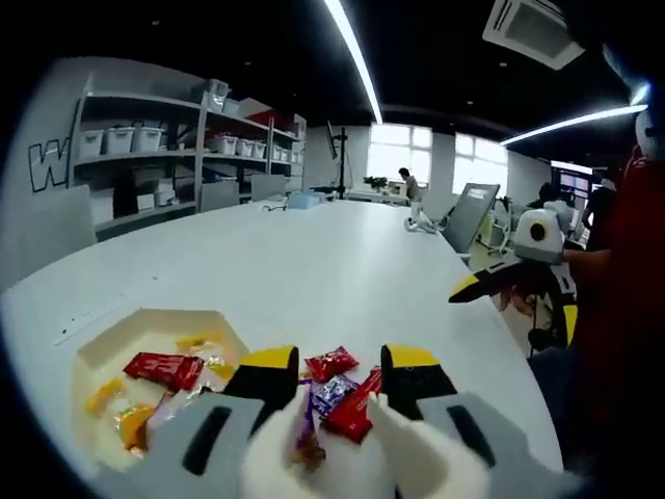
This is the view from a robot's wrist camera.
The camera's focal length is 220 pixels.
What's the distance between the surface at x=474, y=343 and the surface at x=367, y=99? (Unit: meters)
The segment joining the surface at x=474, y=343 and the surface at x=367, y=99 has a length of 4.981 meters.
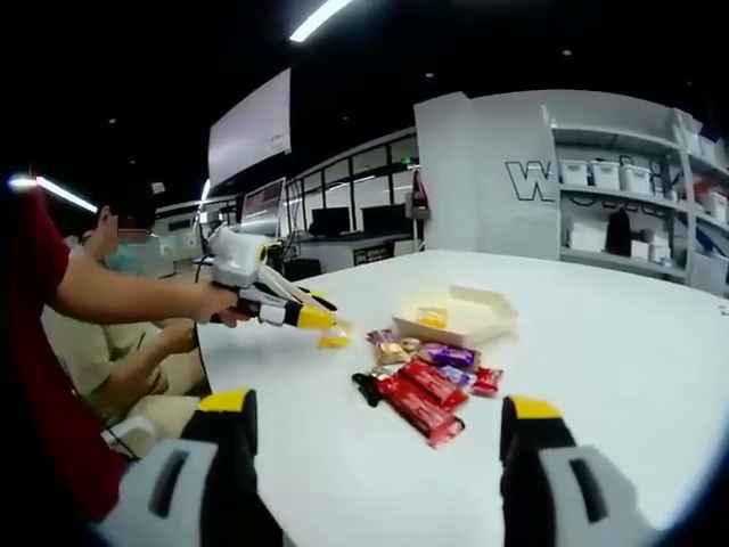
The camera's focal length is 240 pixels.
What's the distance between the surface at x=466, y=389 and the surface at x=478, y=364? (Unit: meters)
The segment joining the surface at x=466, y=389 and the surface at x=478, y=364 has a length of 0.044 meters.
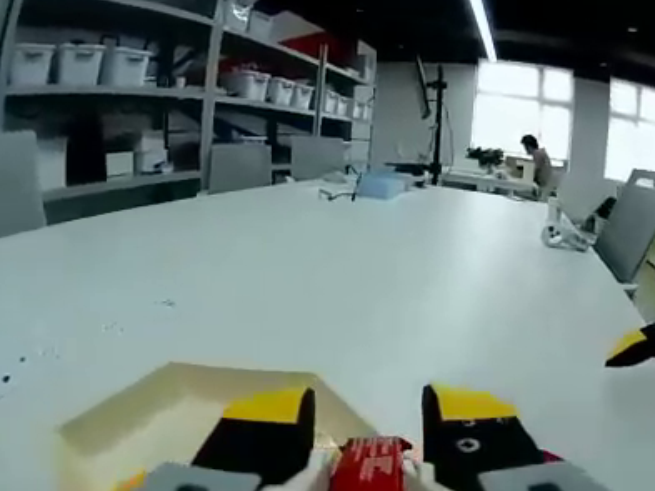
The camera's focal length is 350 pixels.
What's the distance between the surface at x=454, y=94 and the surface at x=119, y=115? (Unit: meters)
The segment joining the surface at x=454, y=94 and the surface at x=119, y=115 has a length of 4.856 meters.
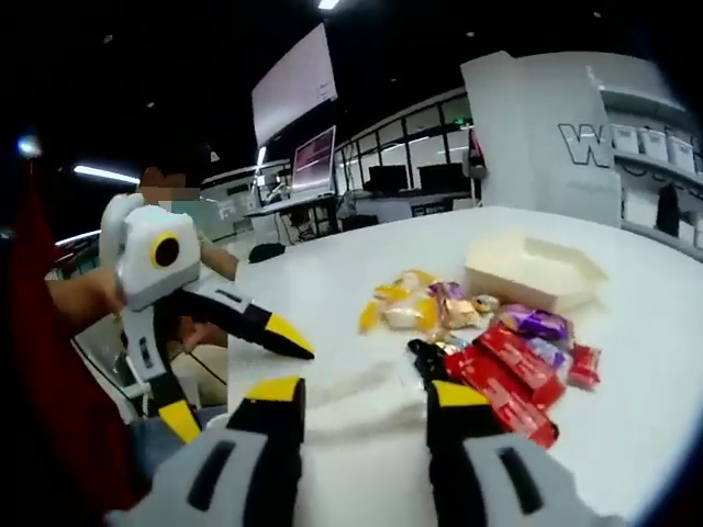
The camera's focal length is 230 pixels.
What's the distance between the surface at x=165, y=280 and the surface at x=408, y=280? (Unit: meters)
The segment joining the surface at x=165, y=280 and the surface at x=408, y=280 has a length of 0.248 meters.
